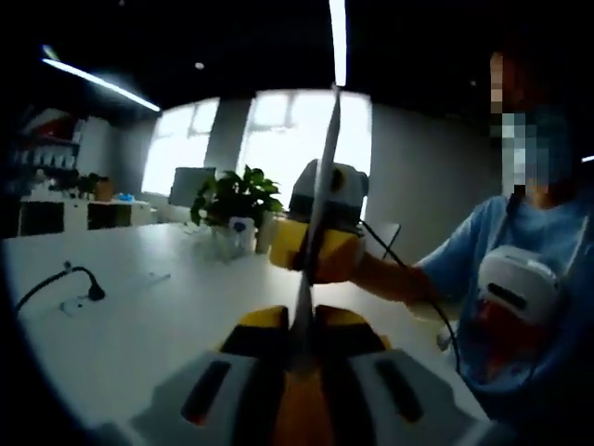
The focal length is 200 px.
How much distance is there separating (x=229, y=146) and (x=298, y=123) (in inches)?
42.47

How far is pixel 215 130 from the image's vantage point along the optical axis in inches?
105.55

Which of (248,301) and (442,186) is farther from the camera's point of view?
(442,186)

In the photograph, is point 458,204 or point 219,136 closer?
point 458,204

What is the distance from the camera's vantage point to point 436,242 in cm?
217.7

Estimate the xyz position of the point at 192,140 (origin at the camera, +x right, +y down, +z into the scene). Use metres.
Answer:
(-1.912, -1.391, 2.783)

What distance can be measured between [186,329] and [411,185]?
2.667m

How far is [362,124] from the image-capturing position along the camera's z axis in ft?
7.860

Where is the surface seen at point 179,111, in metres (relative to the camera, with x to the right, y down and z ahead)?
(-2.446, -2.163, 2.843)

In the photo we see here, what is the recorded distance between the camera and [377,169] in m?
2.339

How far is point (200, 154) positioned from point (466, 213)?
13.774 feet

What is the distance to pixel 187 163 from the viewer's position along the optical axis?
2800 mm

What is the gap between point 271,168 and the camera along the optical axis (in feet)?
8.571

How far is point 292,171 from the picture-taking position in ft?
8.432

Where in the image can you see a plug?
(96,292)

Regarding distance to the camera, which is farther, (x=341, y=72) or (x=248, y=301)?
(x=341, y=72)

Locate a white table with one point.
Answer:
(130, 325)

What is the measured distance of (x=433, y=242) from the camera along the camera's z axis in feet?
7.174

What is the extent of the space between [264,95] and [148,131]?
286.6 cm

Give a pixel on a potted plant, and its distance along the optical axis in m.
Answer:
(237, 200), 0.778 m
